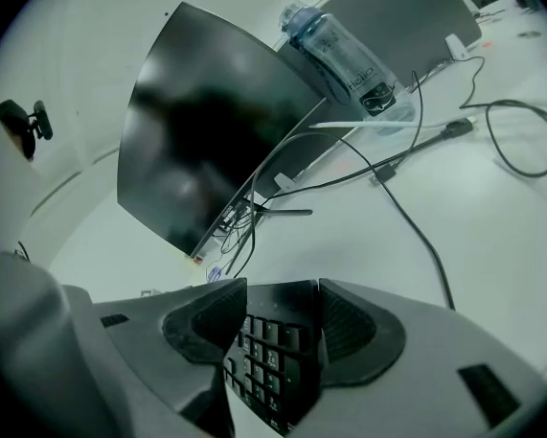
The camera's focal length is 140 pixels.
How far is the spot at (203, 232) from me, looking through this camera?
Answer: about 41.1 centimetres
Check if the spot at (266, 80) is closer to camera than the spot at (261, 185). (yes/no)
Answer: yes
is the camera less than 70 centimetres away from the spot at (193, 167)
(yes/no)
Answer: yes
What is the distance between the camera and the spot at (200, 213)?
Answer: about 36.7 centimetres
